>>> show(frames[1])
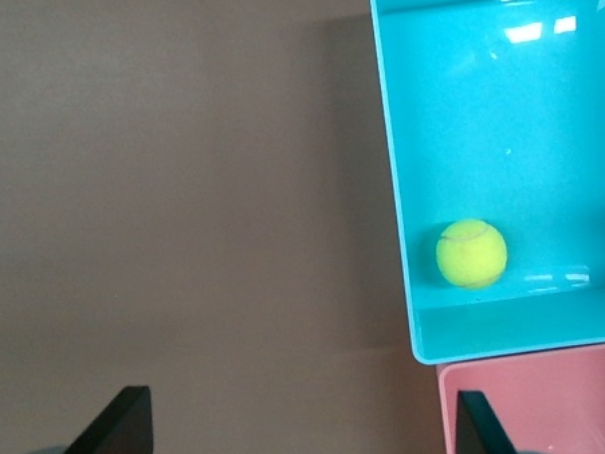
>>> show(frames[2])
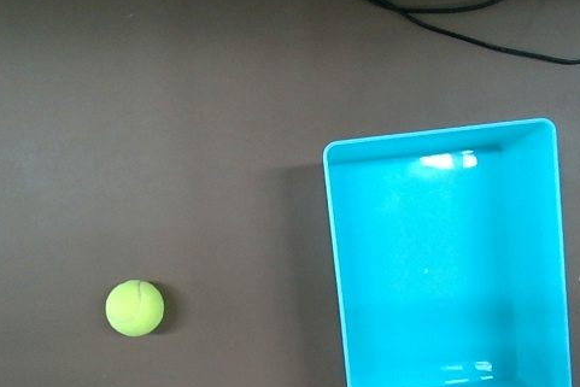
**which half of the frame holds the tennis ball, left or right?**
left

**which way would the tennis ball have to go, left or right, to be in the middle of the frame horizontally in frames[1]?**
left

